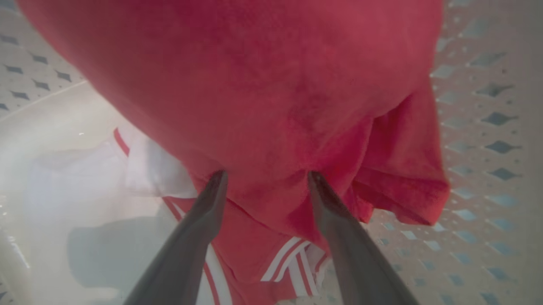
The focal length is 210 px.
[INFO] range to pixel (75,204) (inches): 5
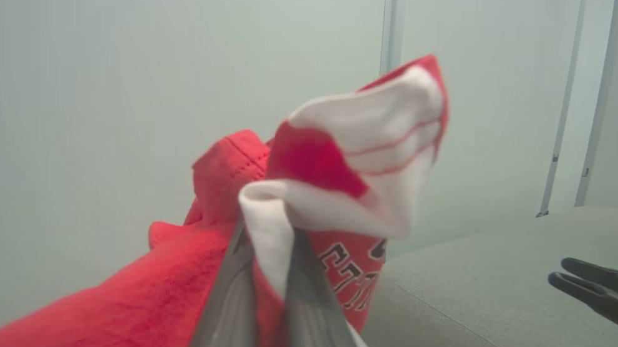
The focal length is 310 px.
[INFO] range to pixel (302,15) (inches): 26
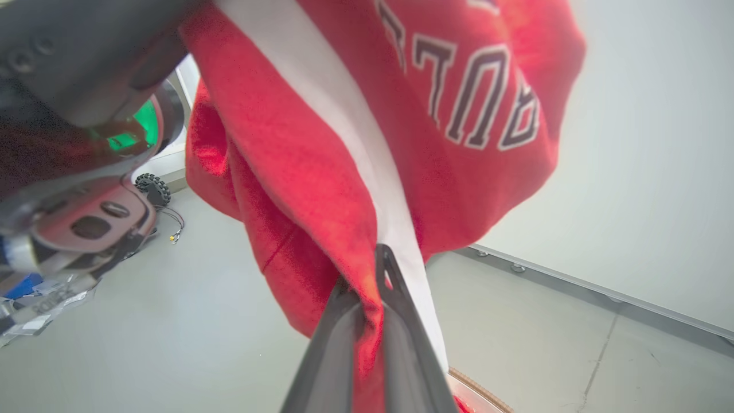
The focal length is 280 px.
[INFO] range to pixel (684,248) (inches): 19
